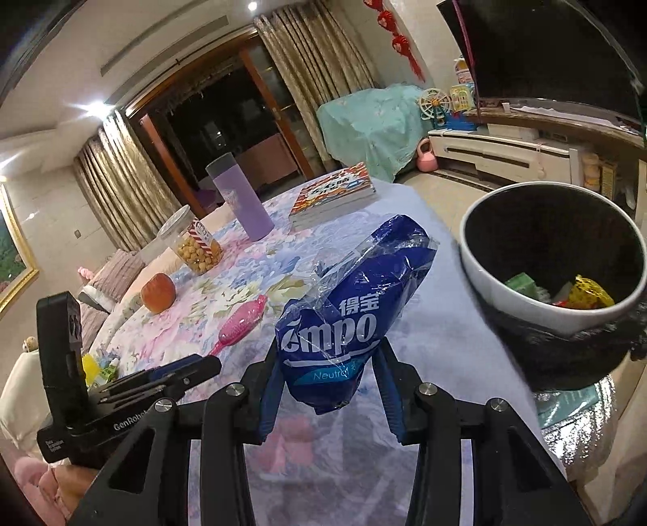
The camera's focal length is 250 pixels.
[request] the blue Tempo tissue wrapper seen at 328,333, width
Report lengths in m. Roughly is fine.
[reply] Looks like 0.04 metres.
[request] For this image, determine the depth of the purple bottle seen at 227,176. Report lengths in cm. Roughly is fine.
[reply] The depth is 44 centimetres.
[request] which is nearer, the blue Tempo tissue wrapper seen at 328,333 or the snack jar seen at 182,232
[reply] Pretty sure it's the blue Tempo tissue wrapper.
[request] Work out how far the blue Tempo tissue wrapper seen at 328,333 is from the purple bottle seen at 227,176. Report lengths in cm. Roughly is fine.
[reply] It's about 45 centimetres.
